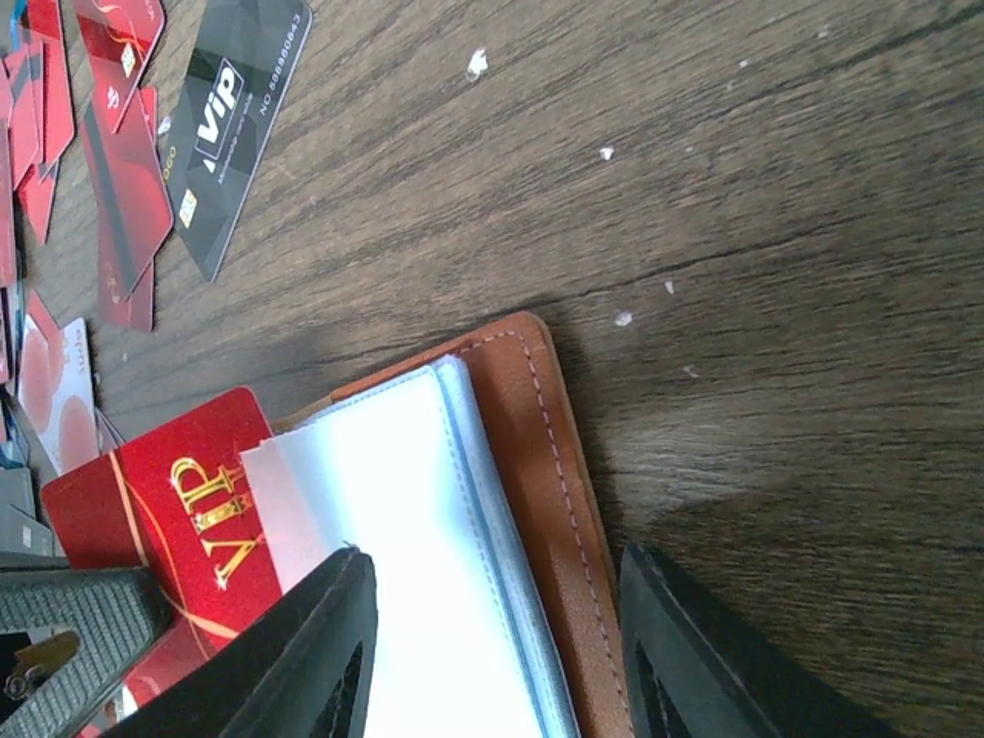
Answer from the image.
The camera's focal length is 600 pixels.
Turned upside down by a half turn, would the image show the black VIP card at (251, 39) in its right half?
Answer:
yes
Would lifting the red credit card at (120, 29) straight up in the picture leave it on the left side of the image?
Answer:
yes
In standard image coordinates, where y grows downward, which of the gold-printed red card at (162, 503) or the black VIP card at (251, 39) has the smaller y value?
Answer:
the black VIP card
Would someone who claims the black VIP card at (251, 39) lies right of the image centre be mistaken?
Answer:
yes
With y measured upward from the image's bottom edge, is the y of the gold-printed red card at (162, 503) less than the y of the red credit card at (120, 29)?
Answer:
yes
